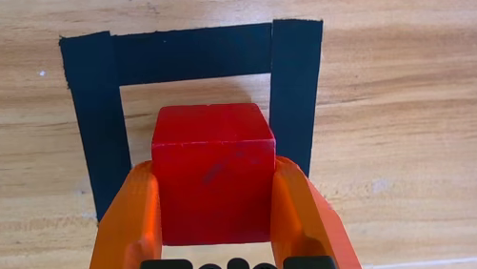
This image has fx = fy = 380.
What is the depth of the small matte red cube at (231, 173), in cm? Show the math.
Physical span: about 3.9 cm
Edge pixels: (155, 176), (273, 172)
Span in the image = sqrt((273 - 155)^2 + (176 - 172)^2) = 118 px
Distance = focal length * physical span / span in the image = 380 * 3.9 / 118 = 12.6 cm
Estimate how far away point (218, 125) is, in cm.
13.2
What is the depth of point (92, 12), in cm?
14.1
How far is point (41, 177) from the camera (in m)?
0.170
